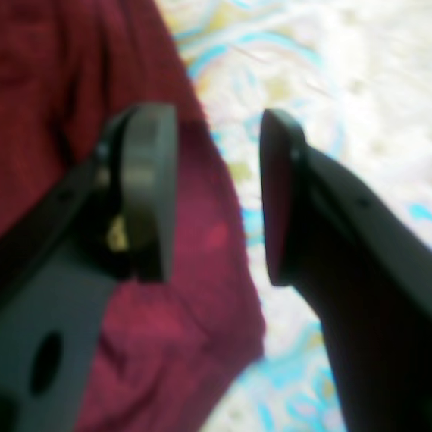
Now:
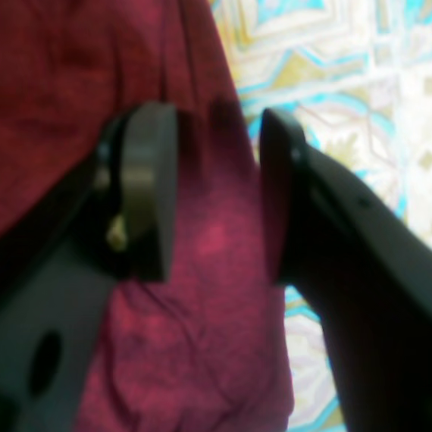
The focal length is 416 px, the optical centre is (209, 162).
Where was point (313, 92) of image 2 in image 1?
[242, 33]
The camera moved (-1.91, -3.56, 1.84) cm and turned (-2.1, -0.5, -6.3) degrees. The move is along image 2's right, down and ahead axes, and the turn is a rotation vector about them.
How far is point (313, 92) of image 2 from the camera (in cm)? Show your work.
Match in image 1: (242, 33)
Lens distortion: small
Without the rotation = (242, 33) rotated by (2.1, 0.5, 6.3) degrees = (261, 21)
Disparity in y = 21 - 92 = -71 px
Pixels from centre = 21 - 162 = -141 px
Depth = (focal length * move down - pixels from centre * move ahead) / disparity = (416 * (-3.56) - (-141) * 1.84) / (-71) = (-1480.96 - (-259.44)) / (-71) = -1221.52 / (-71) = 17.2 cm
